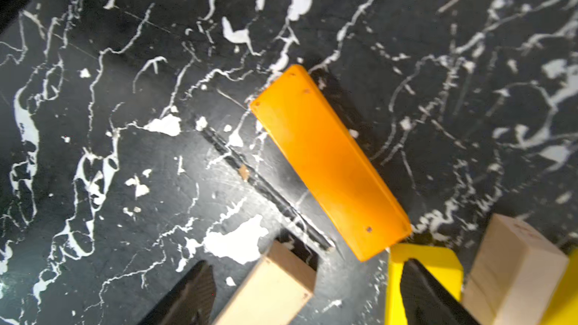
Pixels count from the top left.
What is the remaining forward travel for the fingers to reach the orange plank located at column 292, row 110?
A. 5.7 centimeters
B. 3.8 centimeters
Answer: B
